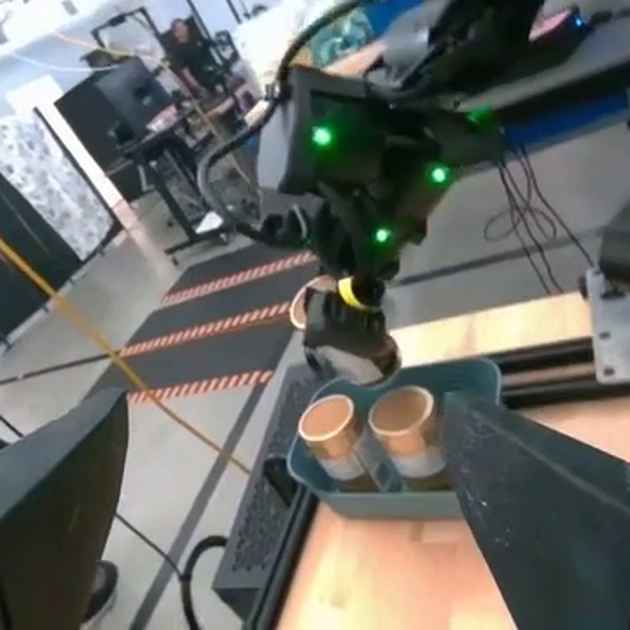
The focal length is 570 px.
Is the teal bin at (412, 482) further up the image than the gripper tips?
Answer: No.
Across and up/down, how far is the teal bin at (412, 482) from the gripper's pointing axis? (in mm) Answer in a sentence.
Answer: To center the teal bin at (412, 482) on the tool axis, the gripper moves 141 mm right and 252 mm down.
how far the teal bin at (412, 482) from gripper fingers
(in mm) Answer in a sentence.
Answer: Measured at the fingertips, my distance to the teal bin at (412, 482) is 438 mm.
